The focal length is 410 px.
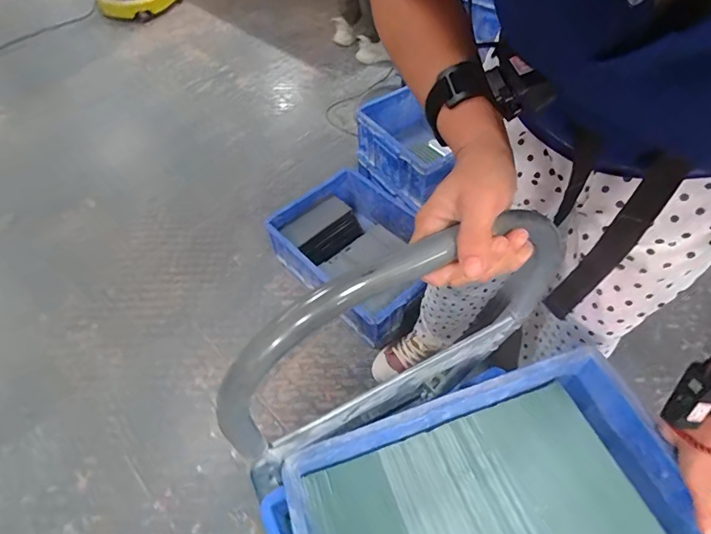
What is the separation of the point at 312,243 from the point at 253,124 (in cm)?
83.7

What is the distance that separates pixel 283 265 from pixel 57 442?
725mm

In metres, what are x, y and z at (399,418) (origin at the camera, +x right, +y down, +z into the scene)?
(0.058, 0.201, 0.552)

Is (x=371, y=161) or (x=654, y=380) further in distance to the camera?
(x=371, y=161)

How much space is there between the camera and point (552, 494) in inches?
21.16

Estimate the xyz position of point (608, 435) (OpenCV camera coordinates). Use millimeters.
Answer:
(368, 244, 599)

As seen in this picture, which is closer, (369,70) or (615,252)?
(615,252)

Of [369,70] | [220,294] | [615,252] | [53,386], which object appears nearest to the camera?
[615,252]

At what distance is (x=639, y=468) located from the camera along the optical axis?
56.0 cm

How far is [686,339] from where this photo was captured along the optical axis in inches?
43.12

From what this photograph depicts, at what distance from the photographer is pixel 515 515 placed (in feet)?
1.734

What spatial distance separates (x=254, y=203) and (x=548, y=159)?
1.088m

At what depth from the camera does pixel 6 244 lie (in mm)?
1294

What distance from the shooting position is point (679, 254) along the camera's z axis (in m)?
0.510

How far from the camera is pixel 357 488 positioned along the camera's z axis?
54.9 centimetres

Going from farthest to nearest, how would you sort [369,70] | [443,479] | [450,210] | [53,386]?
[369,70]
[53,386]
[443,479]
[450,210]

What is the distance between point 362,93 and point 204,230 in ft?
3.173

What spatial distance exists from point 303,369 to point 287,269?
345 millimetres

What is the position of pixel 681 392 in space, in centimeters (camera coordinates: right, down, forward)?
(34.3, 13.1, 43.4)

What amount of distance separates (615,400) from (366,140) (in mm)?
1013

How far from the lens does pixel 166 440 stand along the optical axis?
974 mm

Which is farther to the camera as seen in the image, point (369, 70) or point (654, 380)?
point (369, 70)

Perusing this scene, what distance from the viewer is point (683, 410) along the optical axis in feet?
1.399
